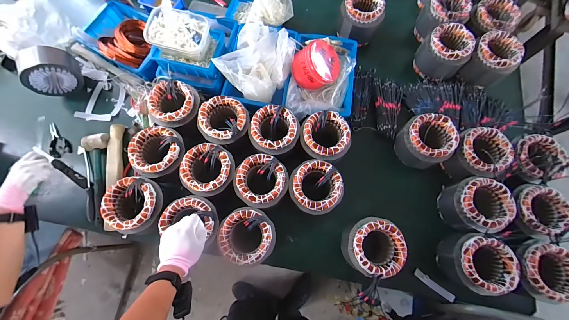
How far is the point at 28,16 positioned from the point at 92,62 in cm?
18.7

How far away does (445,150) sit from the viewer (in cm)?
67.4

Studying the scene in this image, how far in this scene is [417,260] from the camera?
836mm

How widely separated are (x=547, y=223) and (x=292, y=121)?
2.585 feet

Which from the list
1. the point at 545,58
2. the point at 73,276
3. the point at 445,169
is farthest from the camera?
the point at 545,58

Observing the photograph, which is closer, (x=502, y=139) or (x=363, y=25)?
(x=502, y=139)

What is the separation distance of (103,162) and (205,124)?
0.390 m

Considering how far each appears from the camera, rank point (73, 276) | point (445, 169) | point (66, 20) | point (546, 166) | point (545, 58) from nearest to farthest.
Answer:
point (546, 166), point (445, 169), point (66, 20), point (73, 276), point (545, 58)

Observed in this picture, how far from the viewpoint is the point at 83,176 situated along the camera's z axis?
2.589 ft

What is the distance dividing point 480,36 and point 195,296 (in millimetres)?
1800

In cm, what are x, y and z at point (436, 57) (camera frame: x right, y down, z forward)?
(50.2, -33.8, 80.3)

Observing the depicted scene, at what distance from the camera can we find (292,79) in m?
0.777

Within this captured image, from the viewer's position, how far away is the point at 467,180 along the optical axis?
68.8 centimetres

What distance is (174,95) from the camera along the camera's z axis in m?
0.742

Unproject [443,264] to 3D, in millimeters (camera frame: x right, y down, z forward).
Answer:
(458, 300, 702)

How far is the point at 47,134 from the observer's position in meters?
0.813

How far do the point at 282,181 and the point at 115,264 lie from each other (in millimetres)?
1345

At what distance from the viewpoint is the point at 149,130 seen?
689 mm

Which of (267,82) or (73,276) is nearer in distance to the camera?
(267,82)

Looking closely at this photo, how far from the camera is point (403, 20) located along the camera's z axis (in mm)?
976

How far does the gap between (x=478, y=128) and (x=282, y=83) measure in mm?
598

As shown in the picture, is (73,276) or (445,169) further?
(73,276)

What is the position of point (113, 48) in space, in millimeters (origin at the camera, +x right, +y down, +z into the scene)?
(-592, -387, 843)
